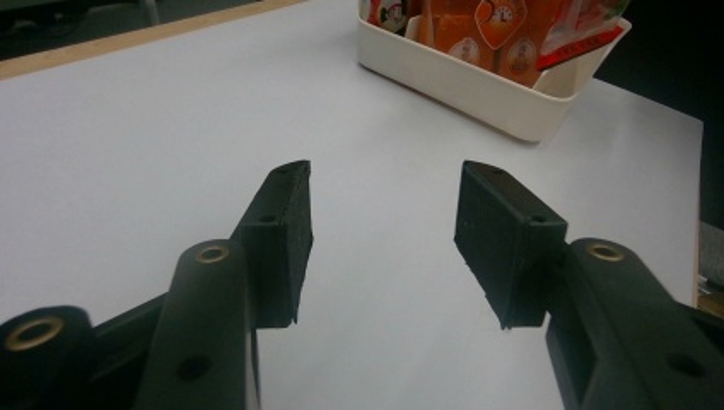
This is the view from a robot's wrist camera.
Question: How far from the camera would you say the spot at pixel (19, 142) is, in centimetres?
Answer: 25.3 cm

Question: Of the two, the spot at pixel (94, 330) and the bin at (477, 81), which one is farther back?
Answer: the bin at (477, 81)

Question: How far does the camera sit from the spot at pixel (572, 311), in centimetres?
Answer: 7.1 cm

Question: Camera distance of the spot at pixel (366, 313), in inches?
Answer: 8.0 in

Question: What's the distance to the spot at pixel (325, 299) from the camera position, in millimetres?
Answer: 205 mm

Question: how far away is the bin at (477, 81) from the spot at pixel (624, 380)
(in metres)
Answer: 0.314 m

